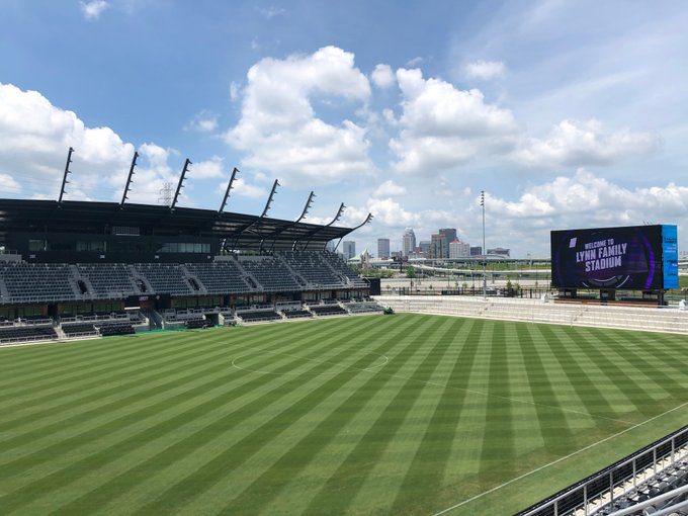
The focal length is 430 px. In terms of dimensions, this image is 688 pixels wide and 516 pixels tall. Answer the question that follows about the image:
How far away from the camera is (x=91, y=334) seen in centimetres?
5141

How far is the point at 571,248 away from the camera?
59094 mm

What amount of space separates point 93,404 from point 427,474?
62.1 ft

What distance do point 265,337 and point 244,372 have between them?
55.9ft

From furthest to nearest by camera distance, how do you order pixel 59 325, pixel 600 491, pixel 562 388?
pixel 59 325
pixel 562 388
pixel 600 491

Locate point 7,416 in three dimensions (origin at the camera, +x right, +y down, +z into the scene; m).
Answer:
(-17.36, 8.17, 22.39)

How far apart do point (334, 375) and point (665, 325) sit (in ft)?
128

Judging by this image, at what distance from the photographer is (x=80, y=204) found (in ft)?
187

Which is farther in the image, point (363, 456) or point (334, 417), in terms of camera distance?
point (334, 417)

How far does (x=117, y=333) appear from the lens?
173 ft

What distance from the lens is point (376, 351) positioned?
38.3 metres

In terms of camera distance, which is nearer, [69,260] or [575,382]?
[575,382]

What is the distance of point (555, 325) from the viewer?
53.0 metres

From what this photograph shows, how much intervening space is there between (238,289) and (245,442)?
173 feet

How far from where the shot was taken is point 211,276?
7150cm

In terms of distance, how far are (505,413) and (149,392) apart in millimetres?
20467

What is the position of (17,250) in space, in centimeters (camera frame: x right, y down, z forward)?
(-4522, -105, 6012)

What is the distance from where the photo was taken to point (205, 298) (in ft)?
221

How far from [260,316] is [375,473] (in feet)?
170

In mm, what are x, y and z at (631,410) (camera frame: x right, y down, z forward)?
(14586, 7716, 21984)

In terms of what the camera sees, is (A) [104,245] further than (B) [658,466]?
Yes

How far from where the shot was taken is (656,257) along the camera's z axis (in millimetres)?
51562

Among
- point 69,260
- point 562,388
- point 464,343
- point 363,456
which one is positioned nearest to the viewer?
point 363,456
